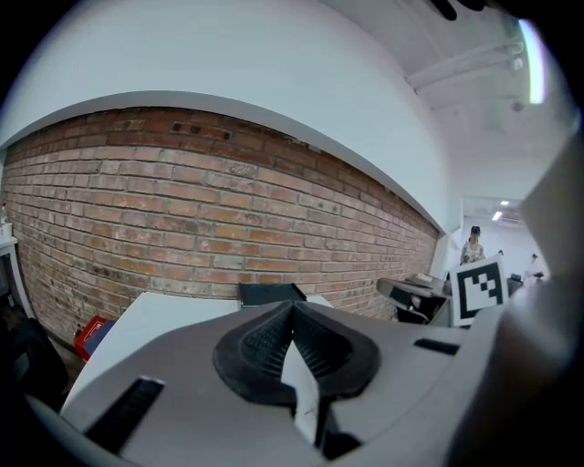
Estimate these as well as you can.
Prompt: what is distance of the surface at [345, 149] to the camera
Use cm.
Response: About 48.1 cm

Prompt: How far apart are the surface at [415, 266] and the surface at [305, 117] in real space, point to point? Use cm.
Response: About 184.9 cm

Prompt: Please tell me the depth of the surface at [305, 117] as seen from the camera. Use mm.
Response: About 382 mm

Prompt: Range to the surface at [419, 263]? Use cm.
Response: About 132.7 cm

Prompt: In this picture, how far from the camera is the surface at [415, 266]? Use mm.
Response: About 1280 mm

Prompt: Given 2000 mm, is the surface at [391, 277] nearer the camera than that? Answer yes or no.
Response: Yes

